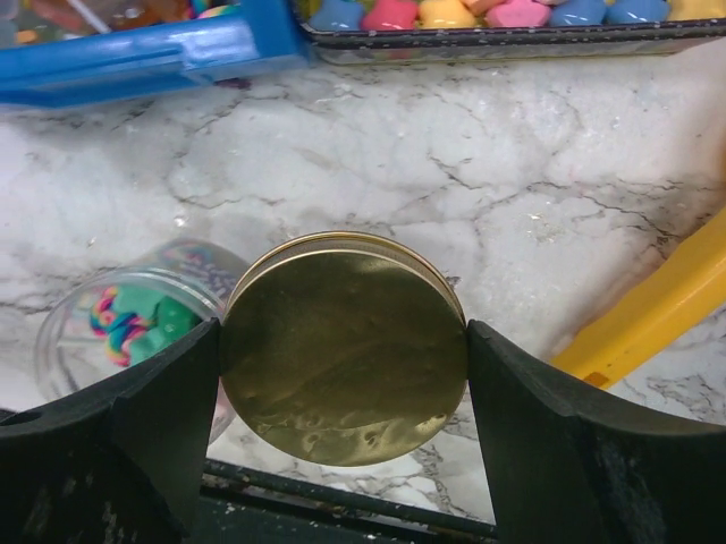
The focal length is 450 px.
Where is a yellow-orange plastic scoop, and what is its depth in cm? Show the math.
Position in the image: (686, 288)
Edges: (638, 286), (679, 333)
Size in the image = √((679 − 638)² + (333 − 286)²) = 62 px
Actual size ≈ 2.6 cm
Depth = focal length × actual size ÷ size in the image = 450 × 2.6 ÷ 62 = 18.9 cm
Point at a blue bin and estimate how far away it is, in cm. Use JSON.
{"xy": [255, 40], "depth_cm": 14.2}
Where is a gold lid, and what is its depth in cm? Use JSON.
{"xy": [344, 348], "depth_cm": 13.7}
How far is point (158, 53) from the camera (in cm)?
14.8
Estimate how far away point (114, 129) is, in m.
0.209
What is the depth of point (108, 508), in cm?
7.4
